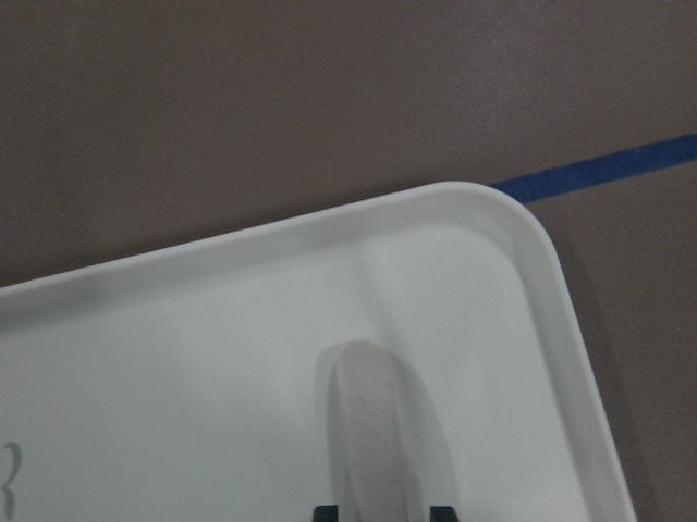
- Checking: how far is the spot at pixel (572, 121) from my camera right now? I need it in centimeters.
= 18.2
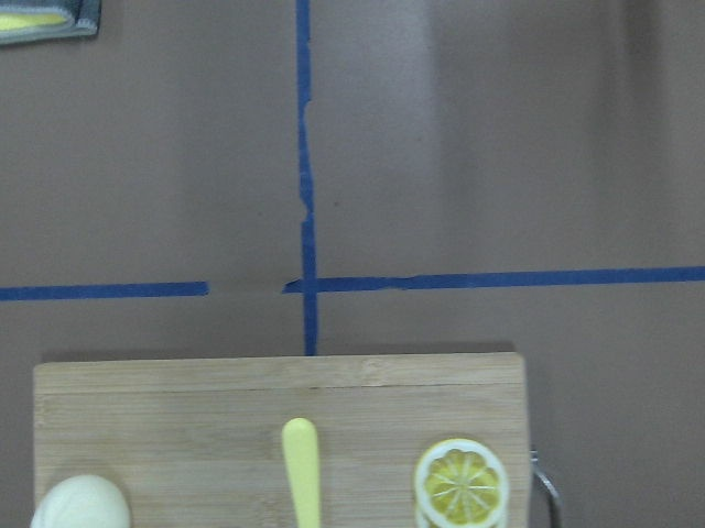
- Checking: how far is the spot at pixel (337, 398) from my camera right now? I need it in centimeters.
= 33.8
